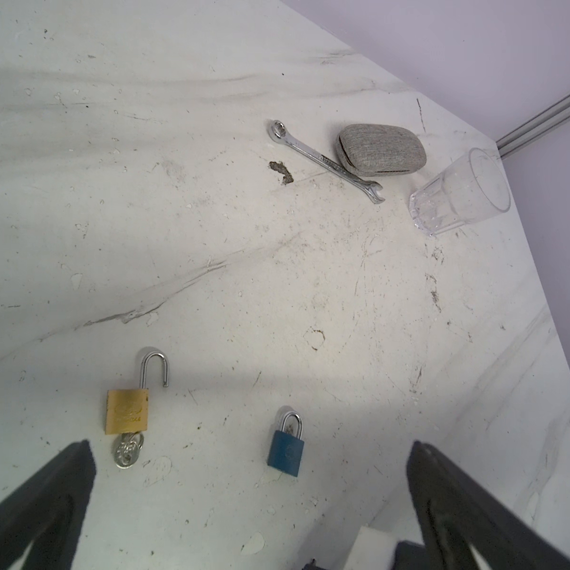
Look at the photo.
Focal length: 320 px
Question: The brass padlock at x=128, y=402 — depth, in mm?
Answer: About 202 millimetres

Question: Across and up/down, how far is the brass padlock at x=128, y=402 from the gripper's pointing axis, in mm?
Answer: 78 millimetres left / 67 millimetres down

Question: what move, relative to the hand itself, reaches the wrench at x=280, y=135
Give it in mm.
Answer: 33 millimetres right / 63 millimetres up / 323 millimetres forward

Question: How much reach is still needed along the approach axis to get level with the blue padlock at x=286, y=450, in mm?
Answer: About 102 millimetres

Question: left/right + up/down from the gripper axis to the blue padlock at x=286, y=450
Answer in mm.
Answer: 26 millimetres right / 129 millimetres down

